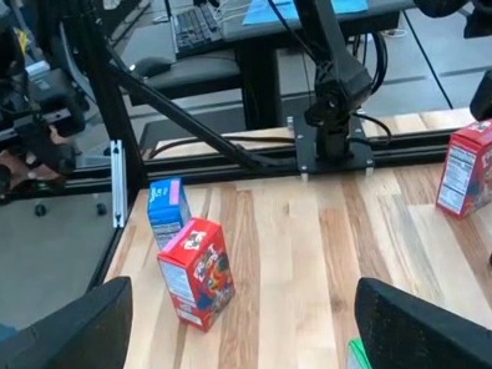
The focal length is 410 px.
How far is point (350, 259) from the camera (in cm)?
55.1
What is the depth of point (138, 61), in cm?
110.4
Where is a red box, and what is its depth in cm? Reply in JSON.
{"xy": [194, 261], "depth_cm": 43.9}
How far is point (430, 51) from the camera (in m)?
2.982
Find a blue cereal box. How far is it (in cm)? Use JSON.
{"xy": [167, 210], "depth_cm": 51.0}
